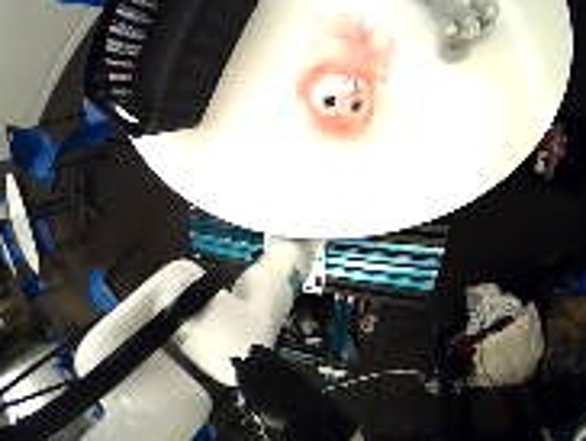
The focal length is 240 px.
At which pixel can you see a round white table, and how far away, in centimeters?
[465, 156], 32.0 centimeters

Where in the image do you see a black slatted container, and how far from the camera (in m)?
(169, 30), 0.403 m

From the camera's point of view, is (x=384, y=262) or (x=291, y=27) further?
(x=384, y=262)

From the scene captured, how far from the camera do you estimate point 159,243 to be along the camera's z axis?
1.784 metres

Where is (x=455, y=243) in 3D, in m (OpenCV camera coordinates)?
(0.736, 0.105, 0.991)

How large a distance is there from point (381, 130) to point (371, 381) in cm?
157.1

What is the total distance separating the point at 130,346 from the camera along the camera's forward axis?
183 mm

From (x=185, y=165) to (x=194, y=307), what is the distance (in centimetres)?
35.1

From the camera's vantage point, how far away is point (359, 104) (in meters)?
0.303

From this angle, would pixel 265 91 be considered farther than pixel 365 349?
No

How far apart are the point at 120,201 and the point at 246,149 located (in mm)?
2018

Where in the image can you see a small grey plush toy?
(449, 4)

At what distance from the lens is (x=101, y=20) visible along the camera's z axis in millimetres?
303

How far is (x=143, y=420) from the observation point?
0.527ft

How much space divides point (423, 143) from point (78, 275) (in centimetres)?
408.7

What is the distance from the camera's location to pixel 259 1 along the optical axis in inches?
13.35

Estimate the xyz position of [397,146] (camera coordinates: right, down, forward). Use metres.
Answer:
(0.163, -0.113, 0.353)

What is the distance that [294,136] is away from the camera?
40.2 centimetres

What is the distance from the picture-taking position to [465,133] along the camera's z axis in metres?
0.311

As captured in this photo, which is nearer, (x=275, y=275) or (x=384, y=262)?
(x=275, y=275)
